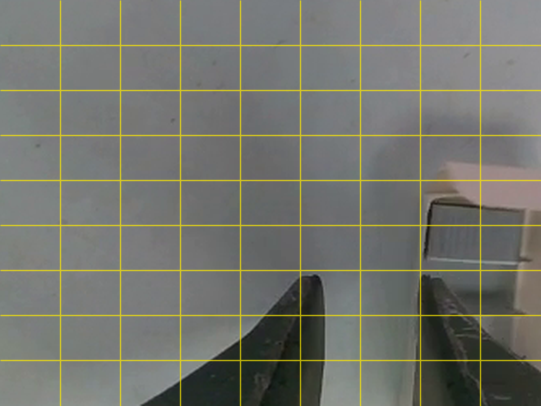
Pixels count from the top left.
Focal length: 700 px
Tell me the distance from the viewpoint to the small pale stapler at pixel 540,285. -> about 15.5 cm
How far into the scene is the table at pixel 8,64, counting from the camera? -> about 13.9 cm
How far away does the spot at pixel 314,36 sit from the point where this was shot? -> about 14.9 cm
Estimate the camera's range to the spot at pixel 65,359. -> about 14.7 cm
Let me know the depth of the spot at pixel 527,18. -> about 15.7 cm
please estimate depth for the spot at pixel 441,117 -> about 15.6 cm
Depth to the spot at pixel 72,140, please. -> about 14.3 cm
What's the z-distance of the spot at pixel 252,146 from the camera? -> about 14.9 cm
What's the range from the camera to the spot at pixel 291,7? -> about 14.7 cm
